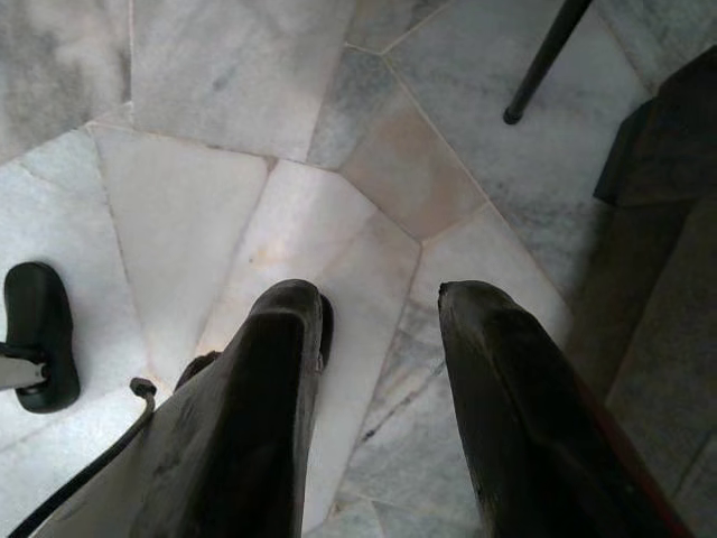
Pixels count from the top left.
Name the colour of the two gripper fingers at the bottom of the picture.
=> The two gripper fingers are black.
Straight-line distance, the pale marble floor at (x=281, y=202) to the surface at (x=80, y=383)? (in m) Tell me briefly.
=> My estimate is 0.373 meters.
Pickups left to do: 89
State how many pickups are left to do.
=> There are 89 pickups left to do.
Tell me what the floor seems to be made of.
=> It seems to be made of irregularly cut marble or similar stone slabs.
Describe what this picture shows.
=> Two dark gripper fingers point out over a floor of pale, irregular stone pieces, with a thin dark leg at the upper right and a black rounded object on a grey bar at the left.
